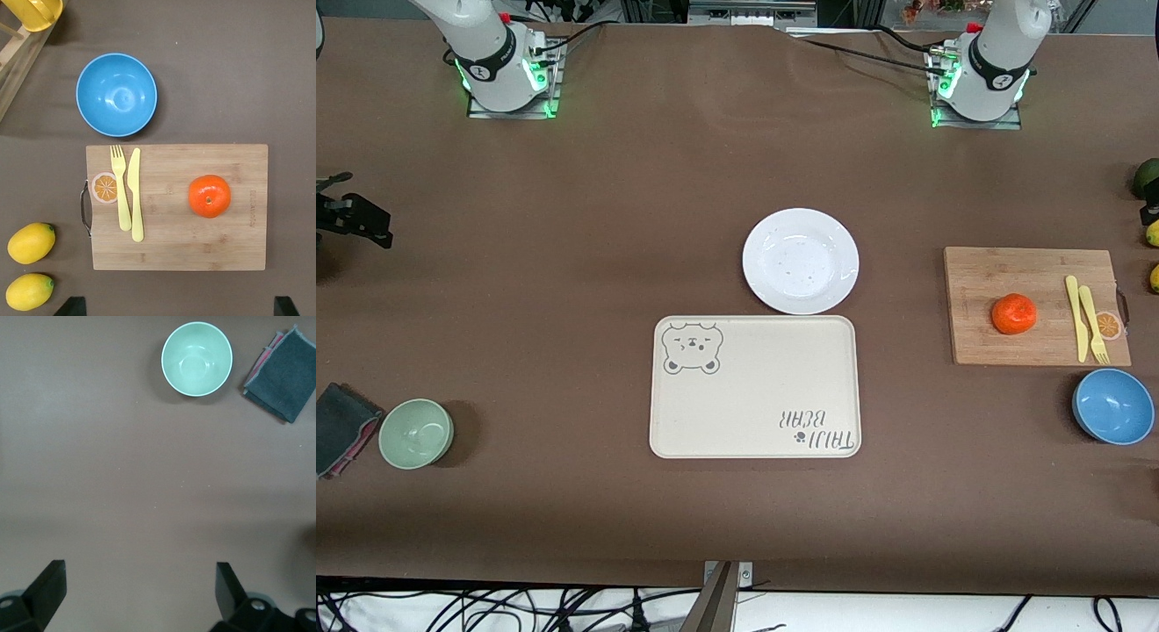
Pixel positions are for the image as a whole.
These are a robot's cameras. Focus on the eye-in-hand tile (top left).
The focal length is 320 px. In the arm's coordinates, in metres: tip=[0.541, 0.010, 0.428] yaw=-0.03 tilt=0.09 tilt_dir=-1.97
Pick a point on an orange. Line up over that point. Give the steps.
Orange: at (208, 196)
Where the gripper would land: (202, 181)
Offset right in the picture ≈ 0.011 m
Offset up in the picture ≈ -0.022 m
Picture right, in the arm's axes = (cos(yaw), sin(yaw)) = (cos(-0.03), sin(-0.03)) = (1.000, -0.030)
Picture up, in the arm's axes = (-sin(yaw), cos(yaw)) = (0.030, 1.000)
Move = offset right × picture right + offset up × picture up = 0.011 × (1.000, -0.030) + (-0.022) × (0.030, 1.000) = (0.010, -0.022) m
Goal = tip + move = (0.541, 0.010) + (0.010, -0.022) = (0.551, -0.012) m
Distance to move = √(0.010² + (-0.022)²) = 0.024 m
Lined up already (within 0.02 m)? 0.024 ≥ 0.02, so no
